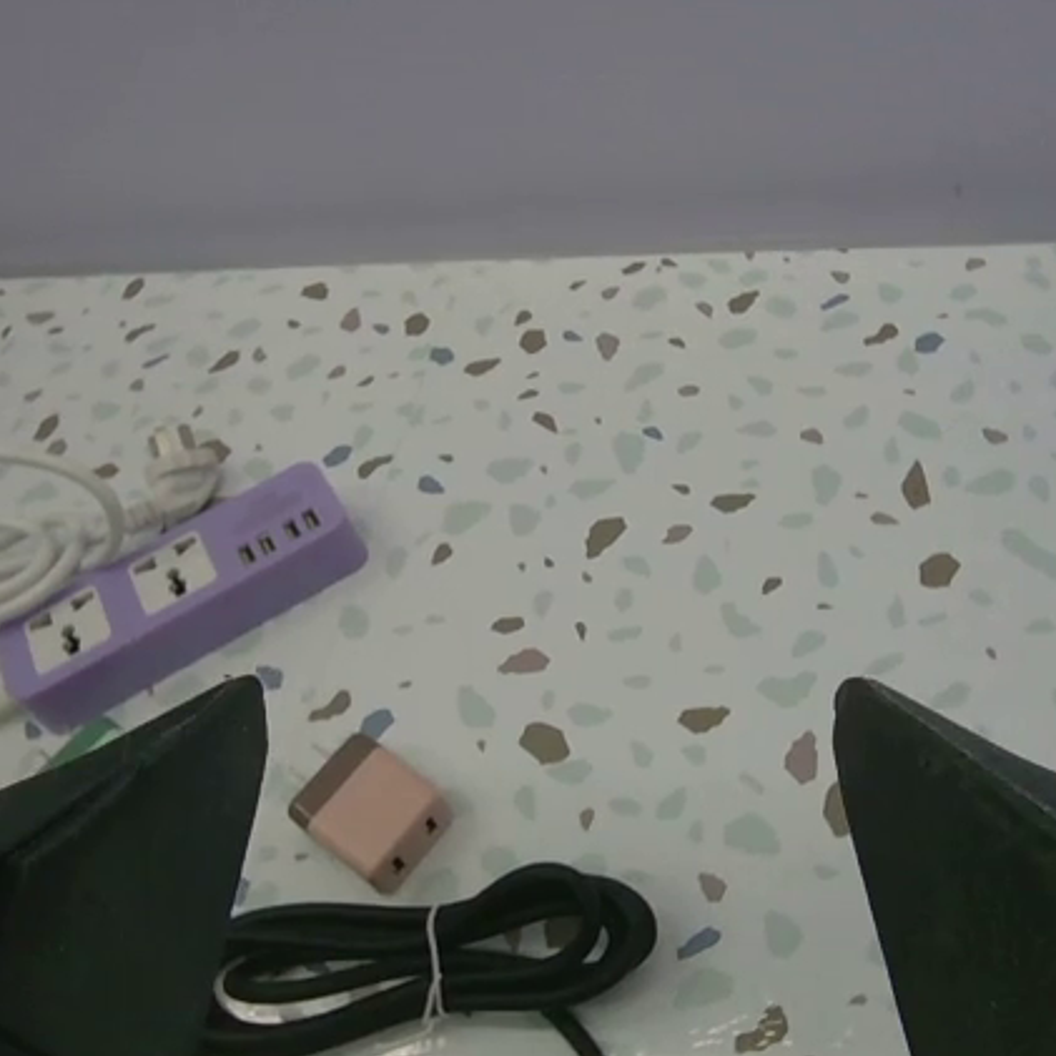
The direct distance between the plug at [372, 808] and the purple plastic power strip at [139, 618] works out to 14.3 cm.
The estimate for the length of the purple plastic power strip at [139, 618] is 15.6 cm.
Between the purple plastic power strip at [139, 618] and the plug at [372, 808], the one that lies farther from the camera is the purple plastic power strip.
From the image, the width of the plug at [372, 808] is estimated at 5.0 cm.
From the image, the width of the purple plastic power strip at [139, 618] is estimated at 5.4 cm.
